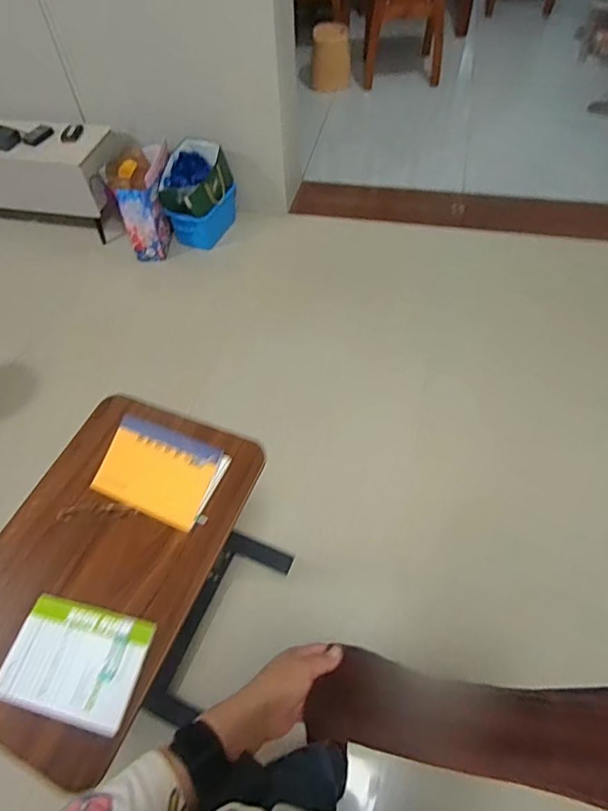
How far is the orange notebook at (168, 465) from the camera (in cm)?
85.5
